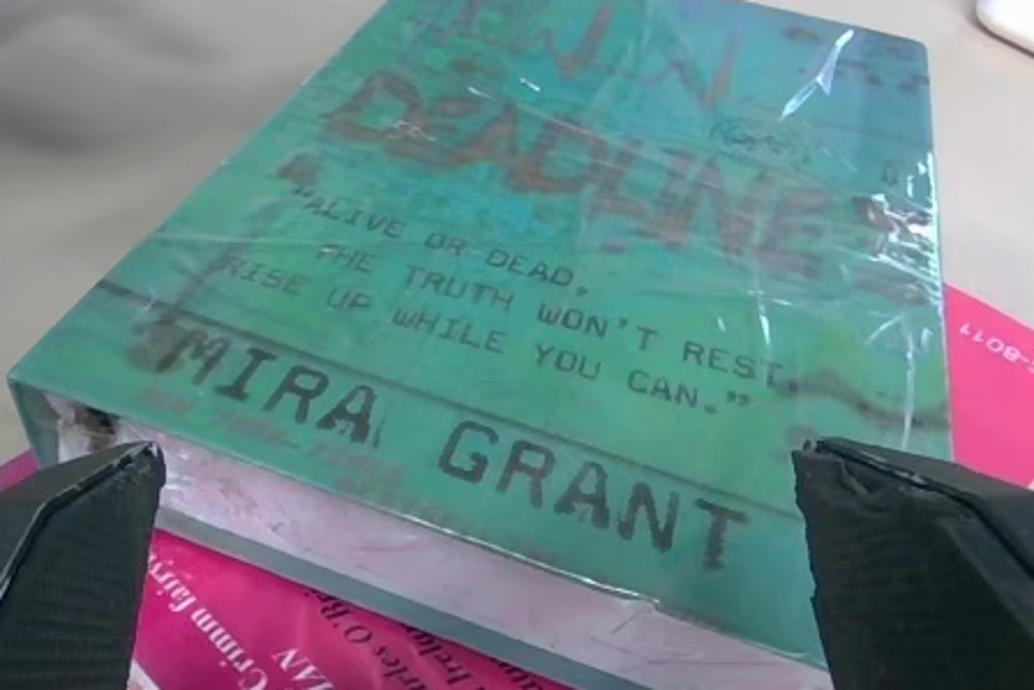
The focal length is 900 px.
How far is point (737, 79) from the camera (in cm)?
24.2
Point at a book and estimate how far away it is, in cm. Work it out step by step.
Position in the image: (481, 356)
Opposite edges: (219, 168), (948, 441)
Apparent size = √((948 − 219)² + (441 − 168)²) = 778 px
True size ≈ 15.6 cm
Depth = focal length × true size / apparent size = 900 × 15.6 / 778 = 18.0 cm
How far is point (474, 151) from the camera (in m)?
0.214
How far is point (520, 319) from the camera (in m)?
0.176
